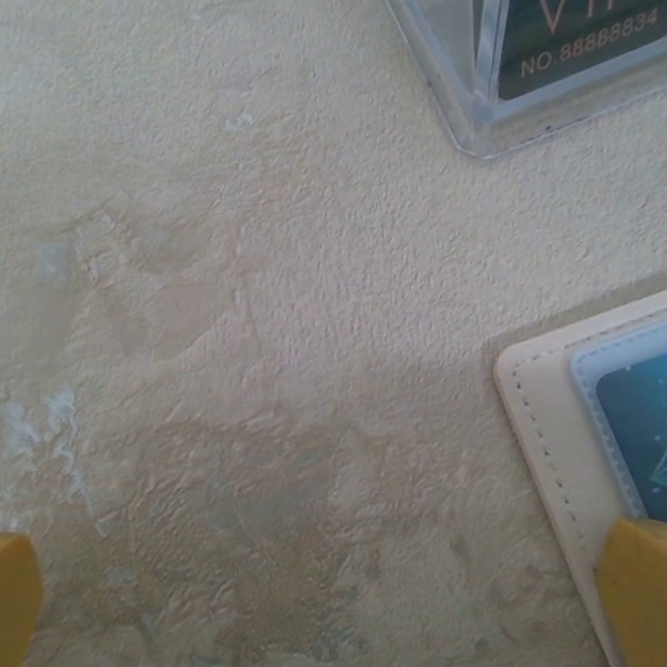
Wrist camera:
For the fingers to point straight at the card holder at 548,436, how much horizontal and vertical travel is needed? Go 4 cm to the right and 1 cm up.
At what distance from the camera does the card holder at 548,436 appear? Depth: 10 cm.
